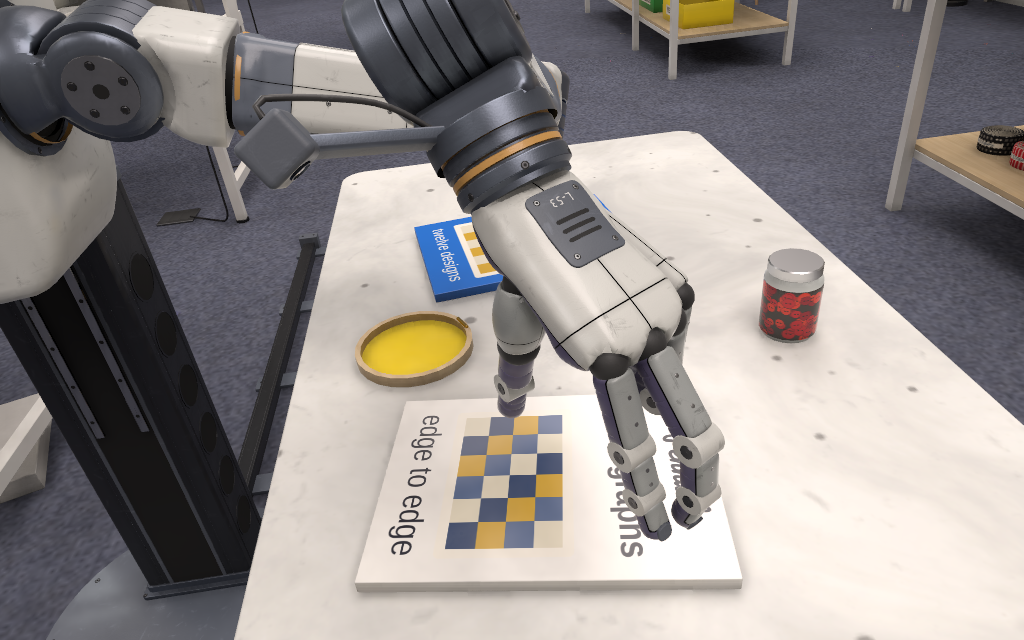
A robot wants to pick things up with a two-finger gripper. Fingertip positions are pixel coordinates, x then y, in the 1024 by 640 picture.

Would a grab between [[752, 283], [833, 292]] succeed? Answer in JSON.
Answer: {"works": true}

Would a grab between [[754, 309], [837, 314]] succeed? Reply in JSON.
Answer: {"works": false, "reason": "misses"}

